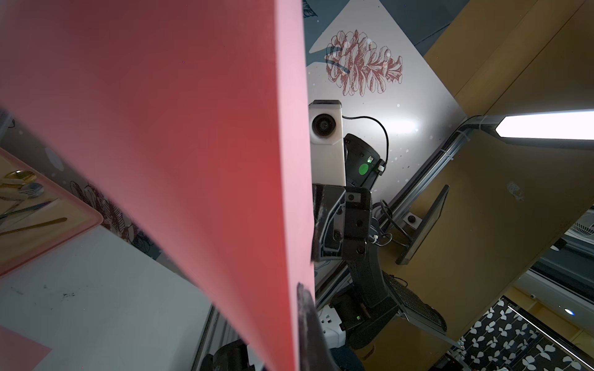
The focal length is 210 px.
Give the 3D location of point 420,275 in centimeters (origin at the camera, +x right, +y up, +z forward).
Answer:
(51.1, -36.2, 85.5)

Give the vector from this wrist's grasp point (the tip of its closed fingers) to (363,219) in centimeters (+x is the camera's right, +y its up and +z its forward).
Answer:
(6.7, 1.5, 11.2)

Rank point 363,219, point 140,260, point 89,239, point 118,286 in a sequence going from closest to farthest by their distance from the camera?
point 363,219
point 118,286
point 89,239
point 140,260

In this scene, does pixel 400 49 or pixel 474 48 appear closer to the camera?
pixel 400 49

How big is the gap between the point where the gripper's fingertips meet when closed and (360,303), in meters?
0.346

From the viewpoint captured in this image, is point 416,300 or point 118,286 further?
point 416,300

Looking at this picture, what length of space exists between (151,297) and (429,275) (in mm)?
975

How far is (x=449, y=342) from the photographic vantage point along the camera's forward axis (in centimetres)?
68.2

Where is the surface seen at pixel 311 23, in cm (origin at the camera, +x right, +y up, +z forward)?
(4.3, 40.1, 56.8)

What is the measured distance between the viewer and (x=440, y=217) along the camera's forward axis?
2.658ft

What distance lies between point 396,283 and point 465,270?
0.436m

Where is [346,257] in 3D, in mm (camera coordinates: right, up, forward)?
(50, -70, 204)

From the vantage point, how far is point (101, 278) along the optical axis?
468 mm

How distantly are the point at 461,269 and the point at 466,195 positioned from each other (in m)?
0.302

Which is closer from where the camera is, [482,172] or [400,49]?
[400,49]

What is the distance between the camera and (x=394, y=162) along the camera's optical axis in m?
0.683

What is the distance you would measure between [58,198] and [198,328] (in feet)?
1.536

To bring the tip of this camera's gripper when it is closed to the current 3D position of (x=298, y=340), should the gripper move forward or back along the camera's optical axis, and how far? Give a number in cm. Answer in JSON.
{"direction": "back", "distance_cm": 2.7}

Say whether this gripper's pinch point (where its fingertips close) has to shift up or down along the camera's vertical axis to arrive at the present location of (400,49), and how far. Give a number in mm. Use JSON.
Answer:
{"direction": "up", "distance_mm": 409}

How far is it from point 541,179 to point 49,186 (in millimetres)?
1607

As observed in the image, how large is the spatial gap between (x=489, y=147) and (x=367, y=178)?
2.614 feet

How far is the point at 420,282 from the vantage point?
2.829 feet

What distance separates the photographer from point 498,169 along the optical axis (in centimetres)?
78.9

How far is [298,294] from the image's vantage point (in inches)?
2.87

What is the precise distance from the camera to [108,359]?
1.229 feet

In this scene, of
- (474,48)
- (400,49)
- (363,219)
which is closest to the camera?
(363,219)

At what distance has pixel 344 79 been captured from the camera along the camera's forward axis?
609mm
